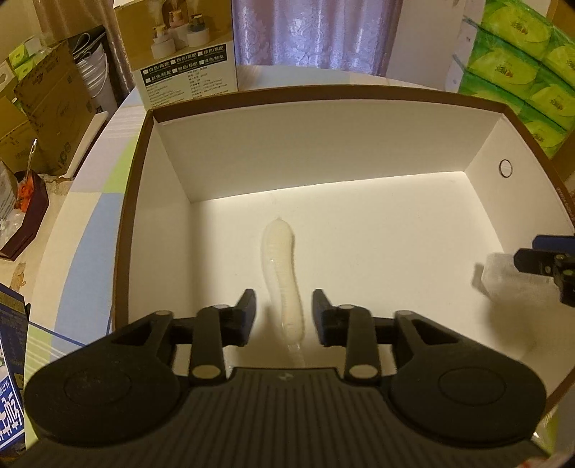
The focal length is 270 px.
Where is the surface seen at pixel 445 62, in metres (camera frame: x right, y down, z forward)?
(0.720, -0.750, 0.869)

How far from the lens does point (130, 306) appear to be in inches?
4.18

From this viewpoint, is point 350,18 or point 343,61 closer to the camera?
point 350,18

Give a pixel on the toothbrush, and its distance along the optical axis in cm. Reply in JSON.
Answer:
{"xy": [282, 284], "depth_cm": 21.4}

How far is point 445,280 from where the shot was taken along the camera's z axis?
0.22 meters

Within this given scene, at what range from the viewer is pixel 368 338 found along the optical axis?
0.08 metres

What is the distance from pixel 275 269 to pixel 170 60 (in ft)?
0.88

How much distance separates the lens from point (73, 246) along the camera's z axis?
23.0cm

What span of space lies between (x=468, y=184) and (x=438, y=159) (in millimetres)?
67

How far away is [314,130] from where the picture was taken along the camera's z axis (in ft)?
0.67

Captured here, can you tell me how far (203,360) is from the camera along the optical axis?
0.212 feet

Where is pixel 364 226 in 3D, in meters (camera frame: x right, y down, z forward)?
(0.076, -0.003, 0.248)

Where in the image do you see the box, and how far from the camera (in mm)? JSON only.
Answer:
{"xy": [323, 143], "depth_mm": 218}

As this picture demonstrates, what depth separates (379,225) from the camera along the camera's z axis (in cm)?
24.9

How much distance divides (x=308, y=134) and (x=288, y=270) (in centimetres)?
11.3

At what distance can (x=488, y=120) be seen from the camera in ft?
0.68

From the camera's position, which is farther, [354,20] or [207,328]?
[354,20]

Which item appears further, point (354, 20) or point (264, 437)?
point (354, 20)

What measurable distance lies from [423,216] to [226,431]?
270 mm
